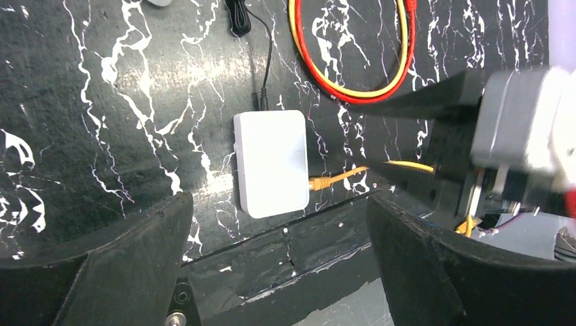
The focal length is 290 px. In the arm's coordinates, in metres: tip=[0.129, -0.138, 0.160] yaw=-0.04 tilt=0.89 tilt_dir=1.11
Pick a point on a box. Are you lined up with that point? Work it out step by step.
Box: at (272, 164)
Where the gripper would land, going straight down: (208, 171)
Offset right in the image ≈ 0.057 m
Offset up in the image ≈ 0.007 m
Image right, in the arm's axes = (cos(yaw), sin(yaw)) = (cos(-0.04), sin(-0.04)) = (0.999, -0.040)
Image up, in the arm's axes = (-sin(yaw), cos(yaw)) = (0.040, 0.999)
Move = offset right × image right + offset up × image up = 0.057 × (0.999, -0.040) + 0.007 × (0.040, 0.999) = (0.057, 0.005) m
New position = tip + move = (0.129, -0.138) + (0.057, 0.005) = (0.186, -0.133) m
Distance to move = √(0.057² + 0.005²) = 0.057 m
Lined up (within 0.02 m)? 0.057 ≥ 0.02, so no
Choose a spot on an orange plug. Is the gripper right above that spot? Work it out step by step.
Orange plug: at (325, 180)
Where the gripper would land, going straight down: (208, 171)
Offset right in the image ≈ 0.128 m
Offset up in the image ≈ -0.016 m
Image right, in the arm's axes = (cos(yaw), sin(yaw)) = (cos(-0.04), sin(-0.04)) = (0.999, -0.040)
Image up, in the arm's axes = (-sin(yaw), cos(yaw)) = (0.040, 0.999)
Move = offset right × image right + offset up × image up = 0.128 × (0.999, -0.040) + (-0.016) × (0.040, 0.999) = (0.127, -0.021) m
New position = tip + move = (0.129, -0.138) + (0.127, -0.021) = (0.256, -0.159) m
Distance to move = √(0.127² + (-0.021)²) = 0.129 m
Lined up (within 0.02 m)? 0.129 ≥ 0.02, so no
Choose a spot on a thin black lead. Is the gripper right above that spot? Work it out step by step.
Thin black lead: at (261, 102)
Where the gripper would land, going straight down: (208, 171)
Offset right in the image ≈ 0.055 m
Offset up in the image ≈ 0.069 m
Image right, in the arm's axes = (cos(yaw), sin(yaw)) = (cos(-0.04), sin(-0.04)) = (0.999, -0.040)
Image up, in the arm's axes = (-sin(yaw), cos(yaw)) = (0.040, 0.999)
Move = offset right × image right + offset up × image up = 0.055 × (0.999, -0.040) + 0.069 × (0.040, 0.999) = (0.058, 0.067) m
New position = tip + move = (0.129, -0.138) + (0.058, 0.067) = (0.187, -0.071) m
Distance to move = √(0.058² + 0.067²) = 0.089 m
Lined up (within 0.02 m)? 0.089 ≥ 0.02, so no
